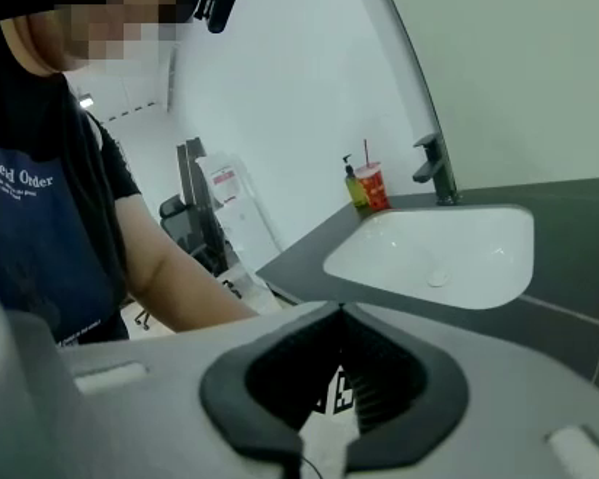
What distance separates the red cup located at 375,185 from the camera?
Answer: About 61.2 cm
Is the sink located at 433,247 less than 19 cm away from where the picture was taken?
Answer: No
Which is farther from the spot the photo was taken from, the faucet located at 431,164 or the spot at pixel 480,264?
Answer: The faucet located at 431,164
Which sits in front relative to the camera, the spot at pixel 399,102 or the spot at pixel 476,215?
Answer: The spot at pixel 476,215
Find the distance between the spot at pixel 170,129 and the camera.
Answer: About 331.6 cm
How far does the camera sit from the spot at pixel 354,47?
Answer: About 51.3 cm
